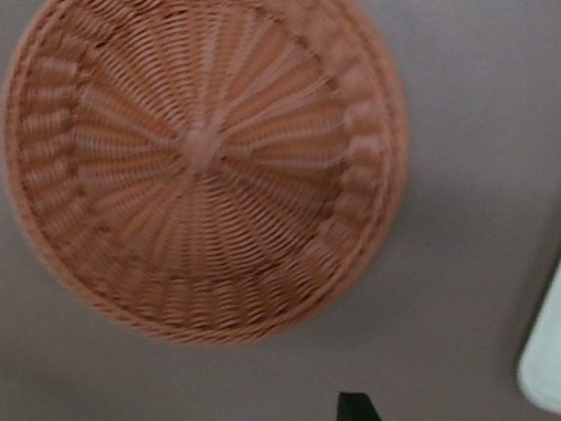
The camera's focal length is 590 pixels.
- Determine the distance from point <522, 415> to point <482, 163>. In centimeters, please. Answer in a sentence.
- The vector from point <522, 415> to point <482, 163> has a length of 20.7 centimetres.
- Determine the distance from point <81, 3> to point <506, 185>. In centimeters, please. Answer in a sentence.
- The vector from point <81, 3> to point <506, 185> has a length of 33.4 centimetres.
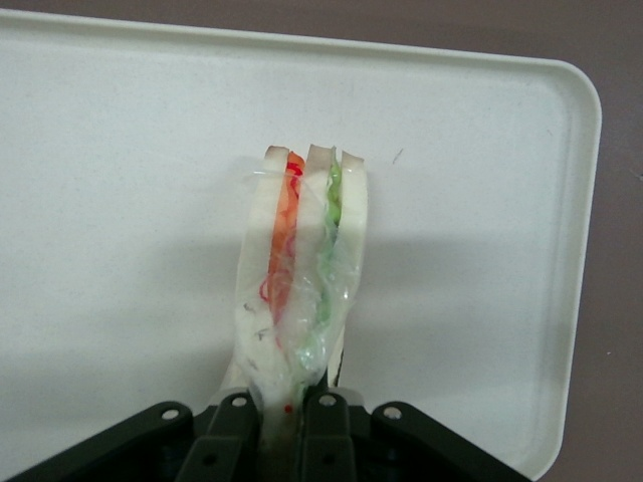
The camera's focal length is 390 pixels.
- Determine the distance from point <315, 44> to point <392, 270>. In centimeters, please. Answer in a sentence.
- The vector from point <315, 44> to point <392, 270> has a length of 13.0 centimetres.
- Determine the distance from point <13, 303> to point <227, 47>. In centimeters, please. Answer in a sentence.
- The vector from point <13, 303> to point <227, 47> has a length of 17.4 centimetres.
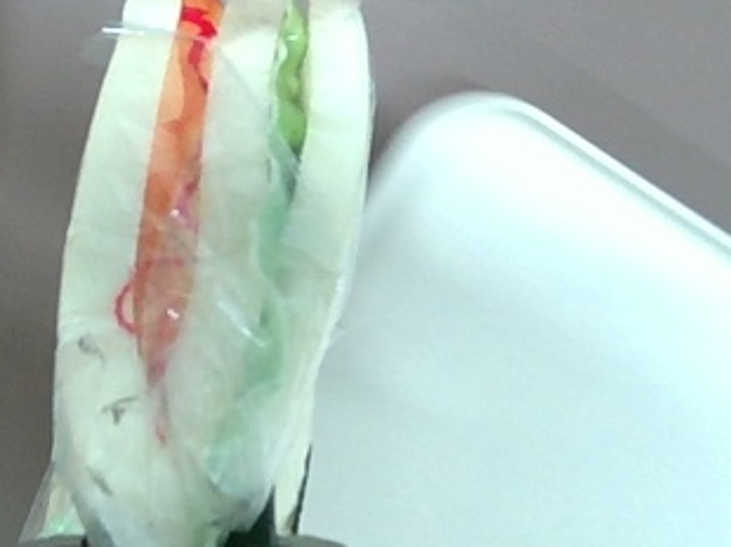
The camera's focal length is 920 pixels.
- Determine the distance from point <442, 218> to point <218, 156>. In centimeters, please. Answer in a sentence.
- The vector from point <442, 218> to point <218, 156> has a length of 19.0 centimetres.
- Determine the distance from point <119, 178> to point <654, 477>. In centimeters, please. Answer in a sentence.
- The vector from point <119, 178> to point <654, 477> has a length of 27.8 centimetres.
